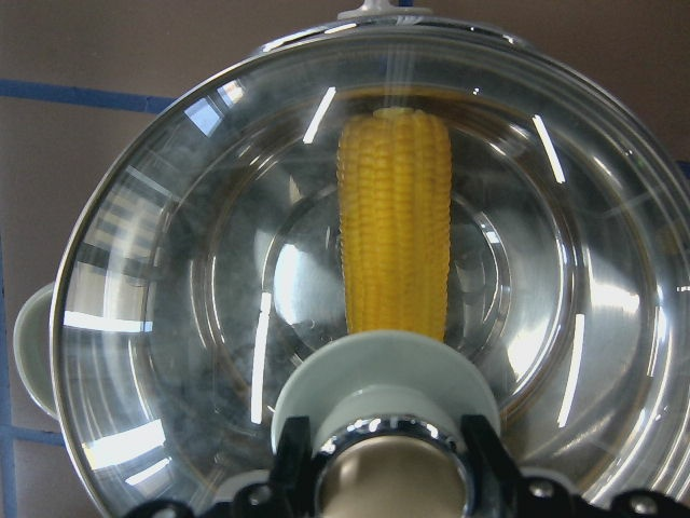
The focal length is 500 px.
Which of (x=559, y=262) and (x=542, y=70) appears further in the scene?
(x=559, y=262)

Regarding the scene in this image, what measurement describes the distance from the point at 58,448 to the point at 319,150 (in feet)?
0.999

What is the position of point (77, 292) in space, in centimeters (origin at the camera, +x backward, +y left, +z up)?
(-17.6, 9.7, -1.3)

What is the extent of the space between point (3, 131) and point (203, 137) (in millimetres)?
206

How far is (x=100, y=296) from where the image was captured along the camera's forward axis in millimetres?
182

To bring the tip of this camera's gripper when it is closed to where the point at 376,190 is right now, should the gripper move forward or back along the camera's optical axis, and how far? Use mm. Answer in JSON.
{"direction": "forward", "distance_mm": 50}

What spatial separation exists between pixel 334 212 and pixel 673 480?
0.620ft

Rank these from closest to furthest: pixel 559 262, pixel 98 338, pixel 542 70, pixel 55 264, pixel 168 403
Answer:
pixel 542 70 → pixel 98 338 → pixel 168 403 → pixel 559 262 → pixel 55 264

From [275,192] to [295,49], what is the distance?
0.088 metres

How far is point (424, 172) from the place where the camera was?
208 mm

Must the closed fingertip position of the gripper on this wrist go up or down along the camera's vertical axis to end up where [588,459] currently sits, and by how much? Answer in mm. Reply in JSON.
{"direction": "down", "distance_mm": 31}

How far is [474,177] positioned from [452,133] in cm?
3.5

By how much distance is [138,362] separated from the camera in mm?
201

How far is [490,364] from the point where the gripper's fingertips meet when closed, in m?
0.136

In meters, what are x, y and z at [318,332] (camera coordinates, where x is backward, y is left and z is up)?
(-0.282, 0.019, -0.044)

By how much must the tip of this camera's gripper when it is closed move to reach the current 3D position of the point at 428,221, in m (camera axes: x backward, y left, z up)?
(-0.056, -0.022, 0.075)

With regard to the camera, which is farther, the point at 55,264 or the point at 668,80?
the point at 55,264

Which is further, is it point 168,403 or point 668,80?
point 668,80

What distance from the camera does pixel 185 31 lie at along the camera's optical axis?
11.16 inches

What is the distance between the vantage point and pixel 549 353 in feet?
0.853

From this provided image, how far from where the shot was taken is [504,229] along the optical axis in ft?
0.858

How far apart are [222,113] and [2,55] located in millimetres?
209

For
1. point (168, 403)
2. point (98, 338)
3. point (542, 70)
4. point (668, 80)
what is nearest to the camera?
point (542, 70)

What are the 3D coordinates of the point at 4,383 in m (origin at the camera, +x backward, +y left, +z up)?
(-0.346, 0.243, -0.090)

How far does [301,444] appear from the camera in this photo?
13.6 centimetres

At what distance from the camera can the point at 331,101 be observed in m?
0.193

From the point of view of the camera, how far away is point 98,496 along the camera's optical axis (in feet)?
0.607
